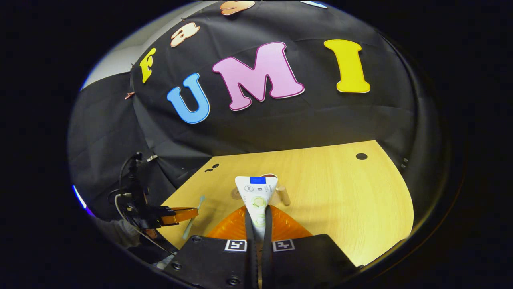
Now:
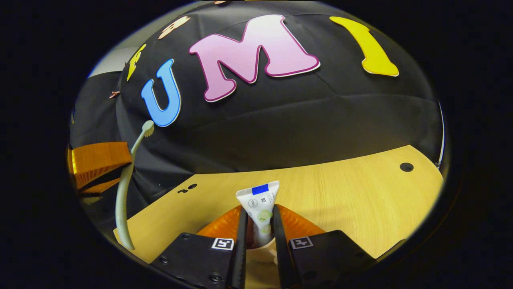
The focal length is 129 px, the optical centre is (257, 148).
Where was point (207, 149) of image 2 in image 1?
[229, 138]
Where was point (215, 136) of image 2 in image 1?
[236, 130]
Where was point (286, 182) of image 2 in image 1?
[281, 161]
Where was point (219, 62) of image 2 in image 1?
[238, 83]
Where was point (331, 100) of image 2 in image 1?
[309, 112]
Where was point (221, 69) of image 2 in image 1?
[241, 89]
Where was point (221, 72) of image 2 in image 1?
[241, 91]
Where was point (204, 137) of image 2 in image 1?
[227, 131]
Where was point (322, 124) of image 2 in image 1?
[303, 125]
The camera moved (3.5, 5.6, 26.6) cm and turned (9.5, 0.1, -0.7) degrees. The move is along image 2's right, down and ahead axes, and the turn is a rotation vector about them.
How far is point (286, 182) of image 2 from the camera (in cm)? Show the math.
Match in image 1: (281, 161)
Lens distortion: too large to triangulate
Depth by eye ~ 37.9 cm
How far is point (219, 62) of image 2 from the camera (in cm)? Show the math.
Match in image 1: (238, 83)
Lens distortion: too large to triangulate
Depth by eye ~ 29.6 cm
